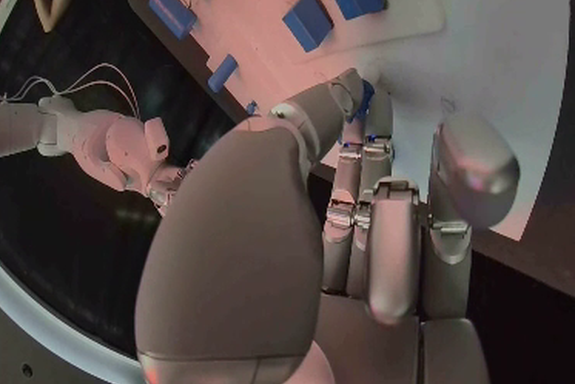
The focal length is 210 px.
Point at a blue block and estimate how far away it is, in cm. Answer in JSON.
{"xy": [310, 23], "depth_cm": 9.8}
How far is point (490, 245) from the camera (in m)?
0.15
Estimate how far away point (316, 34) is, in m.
0.10
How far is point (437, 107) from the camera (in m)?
0.11
